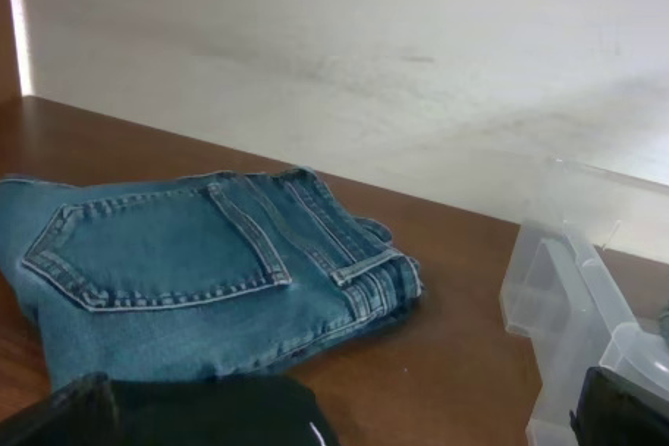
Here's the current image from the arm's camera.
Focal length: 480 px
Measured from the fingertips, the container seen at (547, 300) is 32 cm away.
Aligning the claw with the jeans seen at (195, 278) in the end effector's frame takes 10 cm to the left and 9 cm down.
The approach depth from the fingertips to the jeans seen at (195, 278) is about 19 cm.
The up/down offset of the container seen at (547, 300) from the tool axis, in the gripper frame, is 14 cm down.
